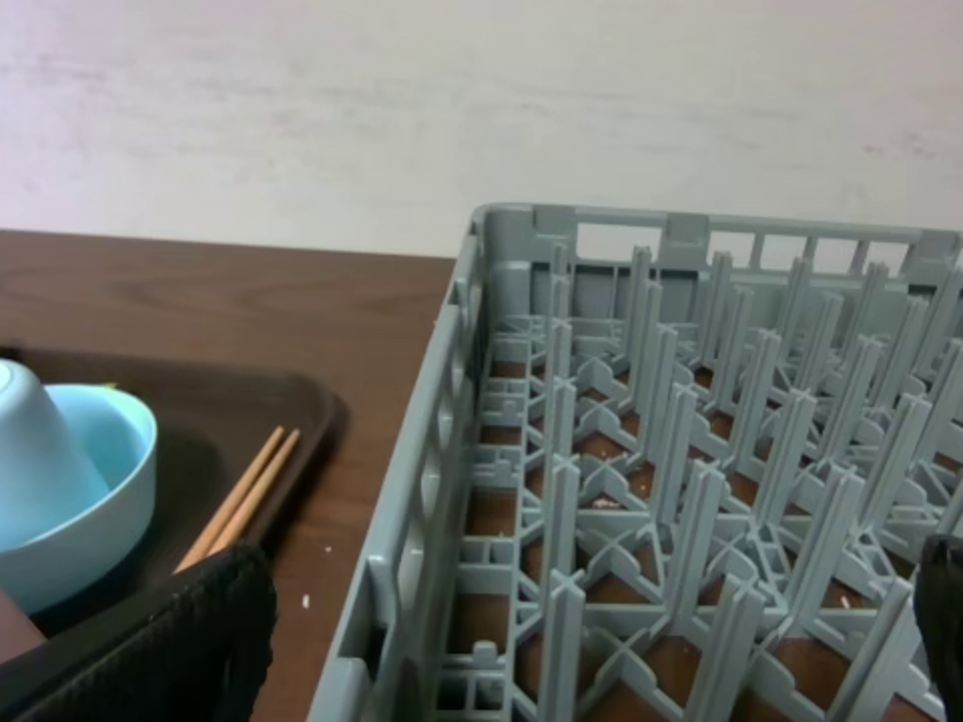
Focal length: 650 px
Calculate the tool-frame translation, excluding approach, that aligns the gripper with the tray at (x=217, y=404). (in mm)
Left 220 millimetres, down 116 millimetres.
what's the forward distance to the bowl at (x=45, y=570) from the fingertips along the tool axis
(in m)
Around 0.123 metres.
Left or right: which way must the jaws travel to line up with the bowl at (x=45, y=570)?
Left.
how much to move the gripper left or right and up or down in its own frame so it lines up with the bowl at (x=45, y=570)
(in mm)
Left 212 millimetres, down 111 millimetres.
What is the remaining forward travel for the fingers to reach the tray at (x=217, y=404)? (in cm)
Around 27.1 centimetres.
